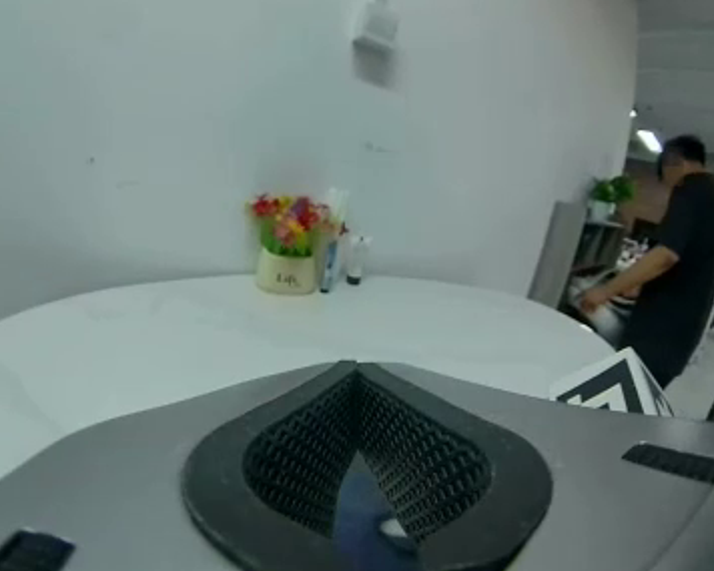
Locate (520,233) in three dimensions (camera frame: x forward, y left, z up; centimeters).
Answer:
(110.3, -64.4, 18.4)

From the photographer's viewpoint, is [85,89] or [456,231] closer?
[85,89]

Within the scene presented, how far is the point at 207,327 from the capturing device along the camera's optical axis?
45.9 centimetres

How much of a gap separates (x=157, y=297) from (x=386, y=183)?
56.3 centimetres

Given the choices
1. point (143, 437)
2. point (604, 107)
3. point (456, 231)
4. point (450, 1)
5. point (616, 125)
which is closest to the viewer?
point (143, 437)

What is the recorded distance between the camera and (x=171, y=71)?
401mm

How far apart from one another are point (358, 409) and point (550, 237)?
1427mm

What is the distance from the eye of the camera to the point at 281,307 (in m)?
0.57

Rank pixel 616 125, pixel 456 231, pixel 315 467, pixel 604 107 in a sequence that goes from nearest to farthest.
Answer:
pixel 315 467
pixel 456 231
pixel 604 107
pixel 616 125

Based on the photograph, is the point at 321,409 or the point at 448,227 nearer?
the point at 321,409

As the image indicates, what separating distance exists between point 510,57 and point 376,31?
21.49 inches

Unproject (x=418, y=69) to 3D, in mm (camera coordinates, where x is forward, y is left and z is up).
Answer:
(615, -158, 526)

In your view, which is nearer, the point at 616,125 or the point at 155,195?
the point at 155,195

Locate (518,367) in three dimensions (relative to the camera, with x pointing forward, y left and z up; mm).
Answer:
(523, -288, -157)

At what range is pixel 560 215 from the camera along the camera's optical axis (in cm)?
116.4

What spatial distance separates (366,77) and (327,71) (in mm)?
94

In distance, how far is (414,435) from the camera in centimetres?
8.1

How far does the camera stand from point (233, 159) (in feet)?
1.74

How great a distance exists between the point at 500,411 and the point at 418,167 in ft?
2.49

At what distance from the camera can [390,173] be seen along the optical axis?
711mm

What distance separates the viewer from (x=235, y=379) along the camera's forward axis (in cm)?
38.3

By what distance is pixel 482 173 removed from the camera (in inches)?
34.03

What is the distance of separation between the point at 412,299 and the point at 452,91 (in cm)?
56.6
